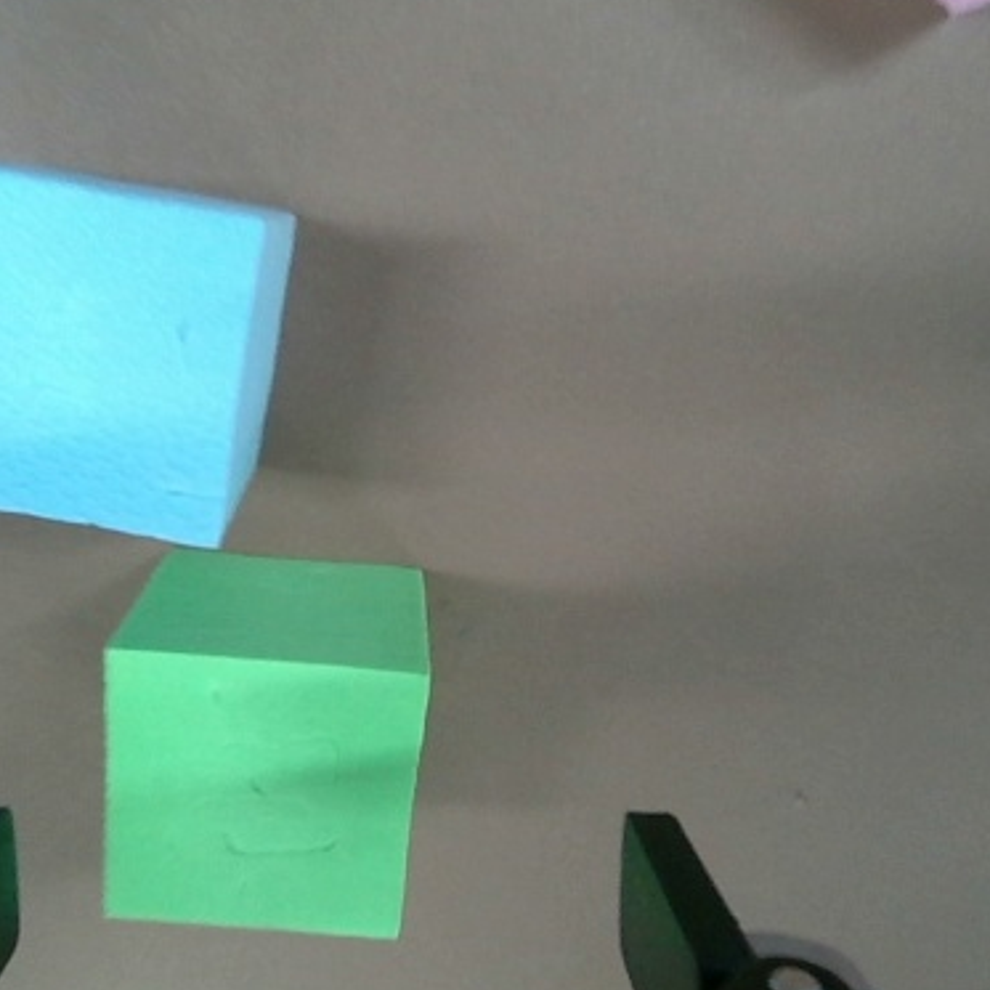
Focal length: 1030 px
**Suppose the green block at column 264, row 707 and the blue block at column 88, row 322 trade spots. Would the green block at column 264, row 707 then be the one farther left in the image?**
Yes

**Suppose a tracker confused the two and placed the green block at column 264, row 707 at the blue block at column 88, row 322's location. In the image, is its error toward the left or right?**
Left

